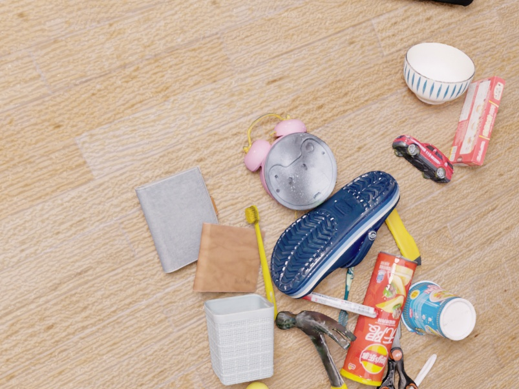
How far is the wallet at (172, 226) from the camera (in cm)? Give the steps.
Edge pixels: (166, 178), (196, 261)
Actual size ~ 12.8 cm
Apparent size = sqrt((196 - 166)**2 + (261 - 178)**2) = 88 px
Focal length ~ 590 px
Distance = focal length * actual size / apparent size = 590 * 12.8 / 88 = 85.8 cm
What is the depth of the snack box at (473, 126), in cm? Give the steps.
Edge pixels: (488, 77), (464, 165)
Actual size ~ 15.8 cm
Apparent size = sqrt((488 - 464)**2 + (165 - 77)**2) = 91 px
Distance = focal length * actual size / apparent size = 590 * 15.8 / 91 = 102.4 cm
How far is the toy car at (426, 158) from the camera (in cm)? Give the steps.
Edge pixels: (397, 136), (451, 178)
Actual size ~ 11.6 cm
Apparent size = sqrt((451 - 397)**2 + (178 - 136)**2) = 68 px
Distance = focal length * actual size / apparent size = 590 * 11.6 / 68 = 100.6 cm
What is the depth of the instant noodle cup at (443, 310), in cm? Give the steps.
Edge pixels: (405, 302), (475, 322)
Actual size ~ 12.5 cm
Apparent size = sqrt((475 - 405)**2 + (322 - 302)**2) = 73 px
Distance = focal length * actual size / apparent size = 590 * 12.5 / 73 = 101.0 cm
